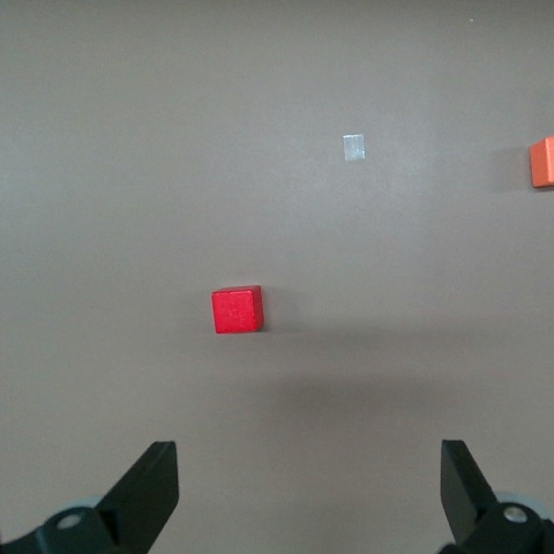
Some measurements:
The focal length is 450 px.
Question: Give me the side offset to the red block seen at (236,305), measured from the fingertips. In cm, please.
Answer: left: 11 cm

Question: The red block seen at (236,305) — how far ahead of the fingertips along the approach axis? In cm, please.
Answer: 35 cm

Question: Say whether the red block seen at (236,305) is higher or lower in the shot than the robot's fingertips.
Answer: higher

